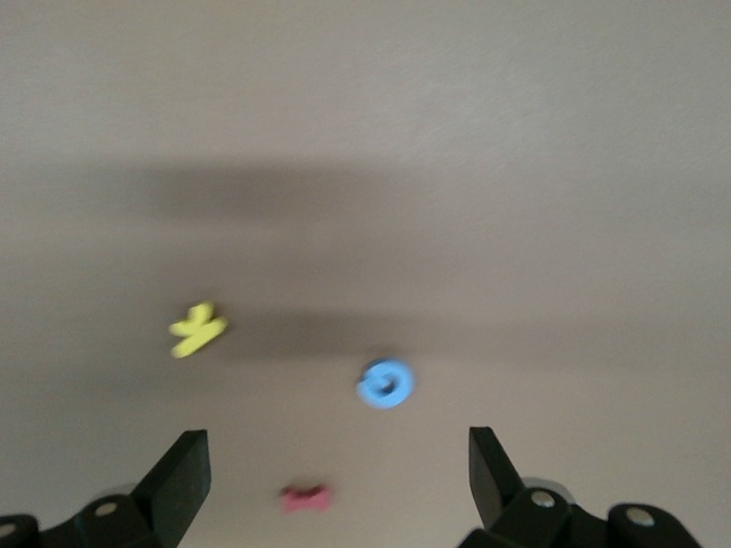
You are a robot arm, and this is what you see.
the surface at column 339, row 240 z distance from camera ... 10.4 inches.
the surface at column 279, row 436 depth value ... 11.8 inches.
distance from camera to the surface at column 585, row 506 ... 12.6 inches.
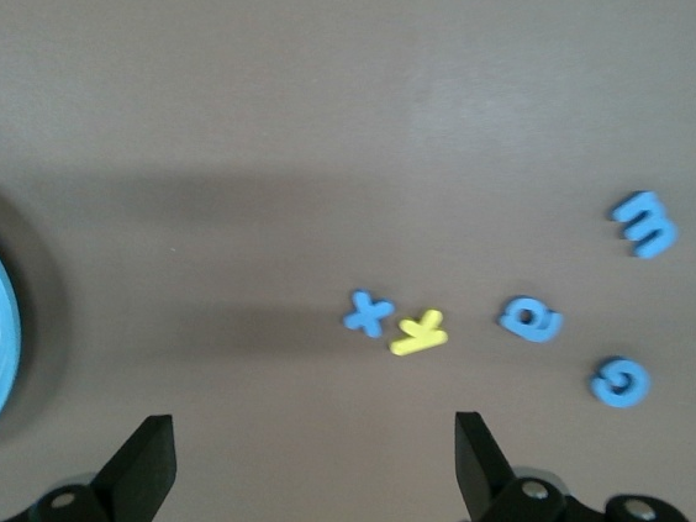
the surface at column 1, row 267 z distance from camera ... 10.7 inches.
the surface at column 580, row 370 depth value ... 12.0 inches.
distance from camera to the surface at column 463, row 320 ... 11.7 inches.
